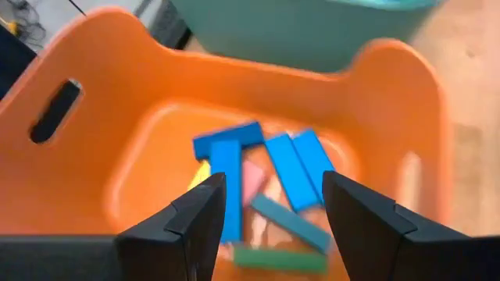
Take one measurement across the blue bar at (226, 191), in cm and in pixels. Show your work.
Real size ~ 9.1 cm
Edges: (224, 140), (228, 241)
Size in the image = sqrt((228 - 224)**2 + (241 - 140)**2) = 101 px
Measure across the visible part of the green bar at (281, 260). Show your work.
Real size ~ 7.3 cm
Edges: (234, 256), (327, 264)
Size in the image = sqrt((327 - 234)**2 + (264 - 256)**2) = 93 px
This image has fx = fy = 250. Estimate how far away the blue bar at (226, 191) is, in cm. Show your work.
Depth = focal length * real size / size in the image = 250 * 9.1 / 101 = 22.5 cm
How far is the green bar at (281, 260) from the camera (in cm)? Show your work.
Depth = focal length * real size / size in the image = 250 * 7.3 / 93 = 19.6 cm
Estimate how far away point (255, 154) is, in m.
0.259
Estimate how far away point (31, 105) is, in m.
0.183
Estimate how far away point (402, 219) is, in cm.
6.4
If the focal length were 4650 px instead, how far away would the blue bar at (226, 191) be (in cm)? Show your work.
Depth = focal length * real size / size in the image = 4650 * 9.1 / 101 = 419.0 cm
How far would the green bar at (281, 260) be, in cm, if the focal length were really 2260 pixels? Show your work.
Depth = focal length * real size / size in the image = 2260 * 7.3 / 93 = 177.4 cm
